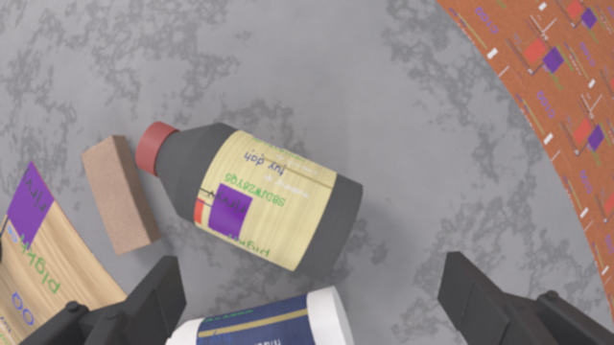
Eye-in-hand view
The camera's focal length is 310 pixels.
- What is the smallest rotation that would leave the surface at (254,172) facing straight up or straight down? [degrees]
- 31°
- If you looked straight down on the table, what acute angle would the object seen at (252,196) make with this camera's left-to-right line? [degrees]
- 24°
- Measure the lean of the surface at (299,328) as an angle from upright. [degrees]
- 47°
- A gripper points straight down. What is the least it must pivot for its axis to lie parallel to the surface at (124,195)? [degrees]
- 89°
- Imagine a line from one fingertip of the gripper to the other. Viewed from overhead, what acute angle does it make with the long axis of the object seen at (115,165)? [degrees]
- 69°
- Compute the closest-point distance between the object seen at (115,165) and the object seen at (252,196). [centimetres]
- 2.5 centimetres
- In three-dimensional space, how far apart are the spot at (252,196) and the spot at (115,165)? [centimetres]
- 11.2 centimetres
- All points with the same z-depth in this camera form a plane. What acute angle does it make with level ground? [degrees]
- 5°
